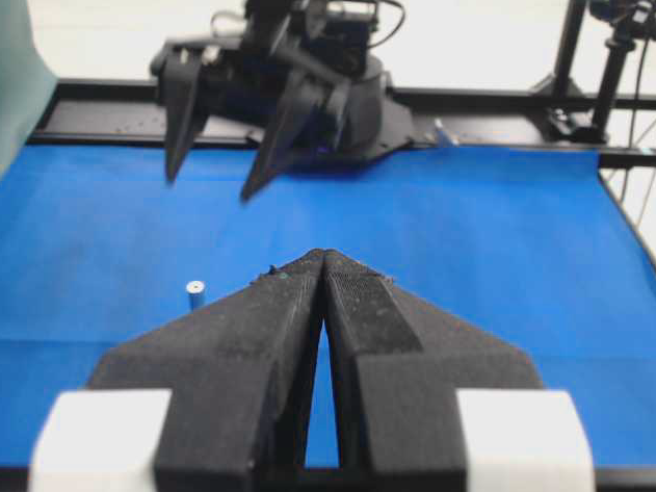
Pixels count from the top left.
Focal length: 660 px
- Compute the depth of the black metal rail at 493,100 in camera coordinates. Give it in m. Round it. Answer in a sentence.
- The camera is 0.88m from the black metal rail at 493,100.
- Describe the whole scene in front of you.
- You are looking across a bright blue work surface with a dark frame around it, and your dark gripper fingers with white patches reach in from the bottom. A small blue cylindrical object with a pale top stands on the left part of the surface. At the far side there is a black robot arm with a two-fingered gripper, and the background behind it is pale.
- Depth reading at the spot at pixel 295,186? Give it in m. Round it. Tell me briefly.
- Around 0.71m.
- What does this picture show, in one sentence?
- It shows a blue work surface with a small blue cylindrical object on it, seen past your dark gripper fingers, with another black robot arm at the far side.
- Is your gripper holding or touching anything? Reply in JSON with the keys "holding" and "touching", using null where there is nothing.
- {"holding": null, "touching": null}
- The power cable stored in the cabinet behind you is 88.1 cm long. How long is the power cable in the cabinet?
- The power cable is 88.1 cm long.
